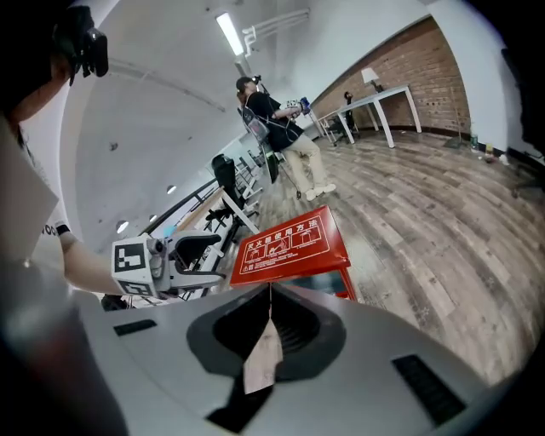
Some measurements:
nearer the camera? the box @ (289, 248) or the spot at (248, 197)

The closer one is the box @ (289, 248).

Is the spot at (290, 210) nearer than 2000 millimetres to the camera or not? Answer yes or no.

Yes.

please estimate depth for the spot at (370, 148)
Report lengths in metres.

That's 1.603 metres.

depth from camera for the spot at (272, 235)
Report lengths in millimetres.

Somewhere near 429 millimetres.

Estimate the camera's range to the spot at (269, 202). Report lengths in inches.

Around 92.9 inches.

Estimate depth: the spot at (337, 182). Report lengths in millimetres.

Around 1487 millimetres.

